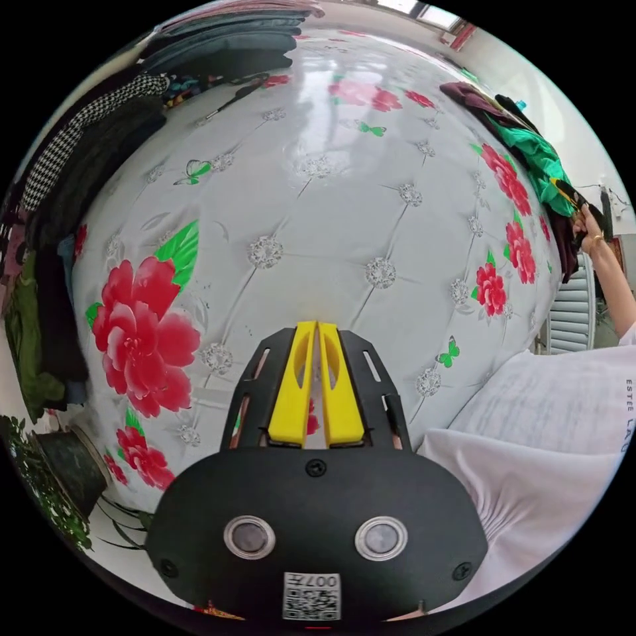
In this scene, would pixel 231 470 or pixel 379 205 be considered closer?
pixel 231 470

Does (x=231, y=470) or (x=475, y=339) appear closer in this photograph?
(x=231, y=470)

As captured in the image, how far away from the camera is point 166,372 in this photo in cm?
16.9

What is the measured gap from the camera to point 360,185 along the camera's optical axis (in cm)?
18.1

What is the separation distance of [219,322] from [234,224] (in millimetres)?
105

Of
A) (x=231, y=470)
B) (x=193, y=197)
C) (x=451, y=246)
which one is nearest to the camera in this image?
(x=231, y=470)

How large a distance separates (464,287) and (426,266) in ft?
0.227

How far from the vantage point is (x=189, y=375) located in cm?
17.3

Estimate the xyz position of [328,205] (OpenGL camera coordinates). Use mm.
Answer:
(10, 128, -179)

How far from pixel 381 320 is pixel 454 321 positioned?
10.5 centimetres

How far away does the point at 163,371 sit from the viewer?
16.9 centimetres

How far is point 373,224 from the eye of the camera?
0.185 metres

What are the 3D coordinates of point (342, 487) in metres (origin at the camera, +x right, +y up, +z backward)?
(0.007, -0.047, -0.041)

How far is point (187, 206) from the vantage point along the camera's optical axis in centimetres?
16.3

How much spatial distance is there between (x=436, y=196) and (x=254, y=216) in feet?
0.783

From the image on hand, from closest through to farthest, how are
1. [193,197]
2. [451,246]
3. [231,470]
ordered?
1. [231,470]
2. [193,197]
3. [451,246]

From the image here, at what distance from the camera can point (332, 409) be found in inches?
2.80

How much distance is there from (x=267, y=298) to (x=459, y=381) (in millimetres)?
264

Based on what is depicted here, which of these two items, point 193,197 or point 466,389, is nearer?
point 193,197

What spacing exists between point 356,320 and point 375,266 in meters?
0.061

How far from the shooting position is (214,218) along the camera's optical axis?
16.7 centimetres

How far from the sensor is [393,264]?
189 mm

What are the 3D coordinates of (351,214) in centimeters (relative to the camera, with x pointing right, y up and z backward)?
(3.5, 11.9, -18.2)
